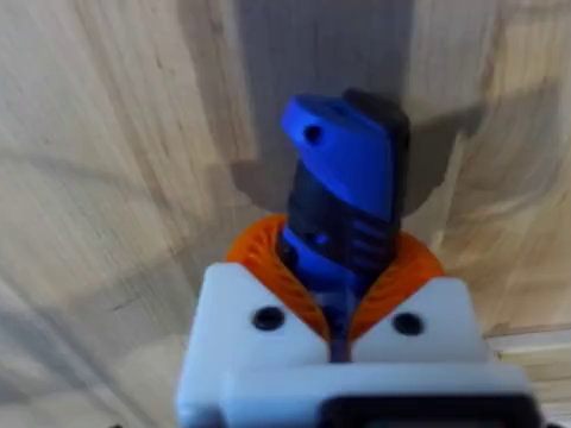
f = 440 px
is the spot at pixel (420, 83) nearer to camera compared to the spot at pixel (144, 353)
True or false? True
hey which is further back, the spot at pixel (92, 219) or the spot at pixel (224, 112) spot at pixel (92, 219)
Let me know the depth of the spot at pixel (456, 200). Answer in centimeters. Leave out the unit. 20.3
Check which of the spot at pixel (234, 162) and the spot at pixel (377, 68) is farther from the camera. spot at pixel (234, 162)
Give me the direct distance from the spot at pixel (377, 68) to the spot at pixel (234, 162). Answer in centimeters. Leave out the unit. 7.0
